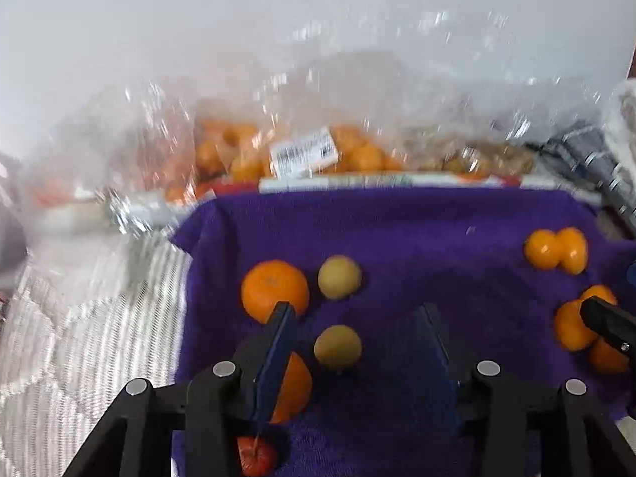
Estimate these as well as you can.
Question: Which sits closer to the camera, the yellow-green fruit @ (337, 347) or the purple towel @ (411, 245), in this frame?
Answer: the yellow-green fruit

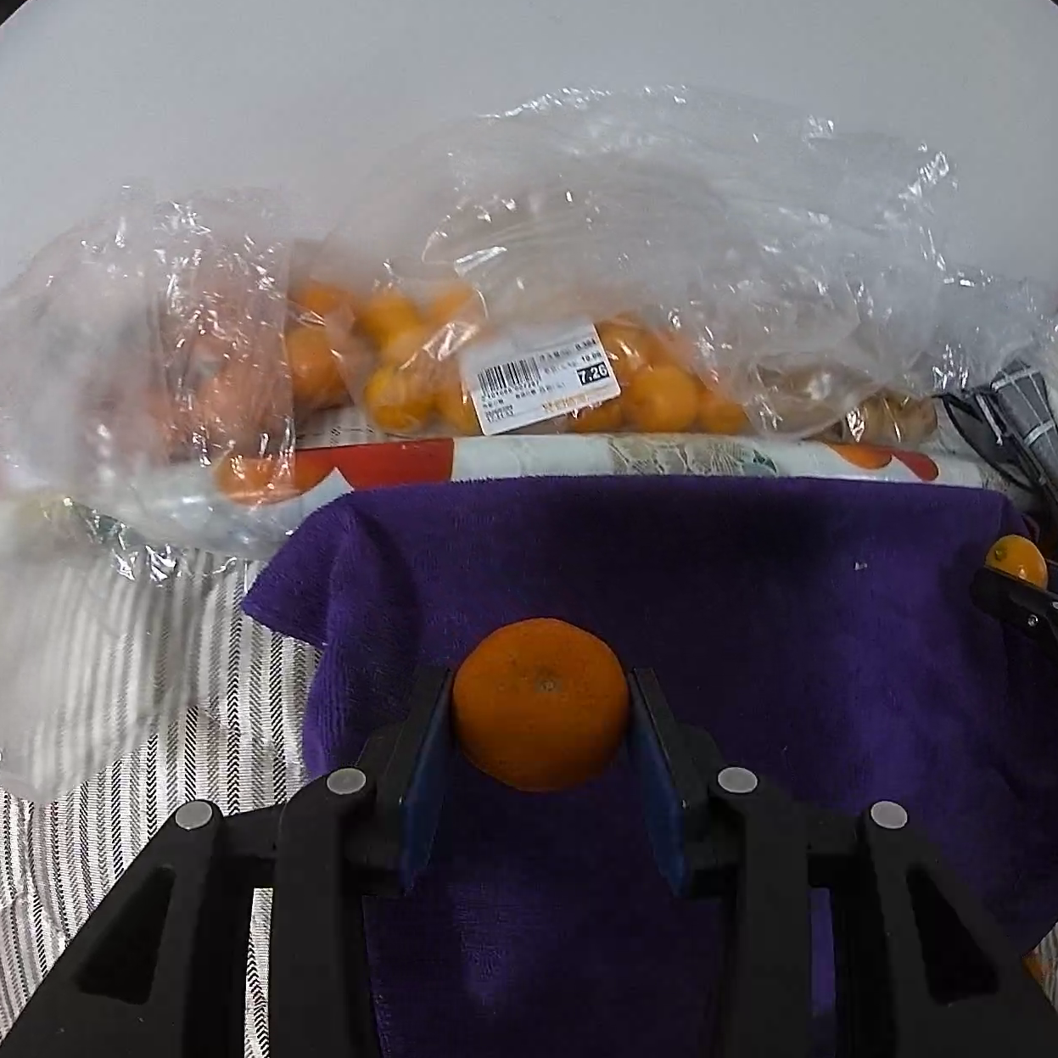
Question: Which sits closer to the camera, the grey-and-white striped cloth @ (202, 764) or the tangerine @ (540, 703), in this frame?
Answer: the tangerine

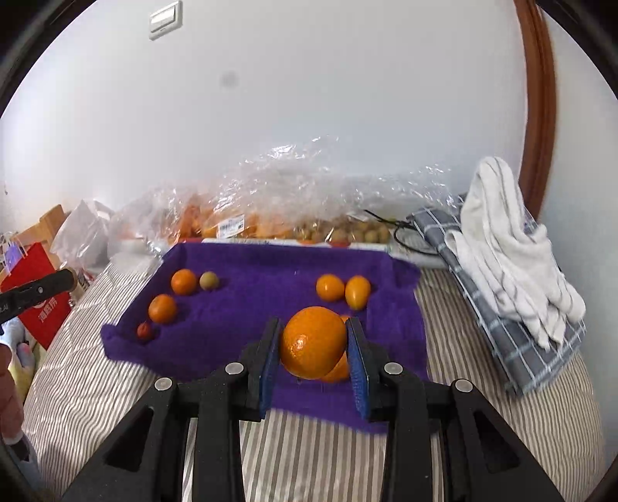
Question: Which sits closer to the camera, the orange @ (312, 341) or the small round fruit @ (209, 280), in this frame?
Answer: the orange

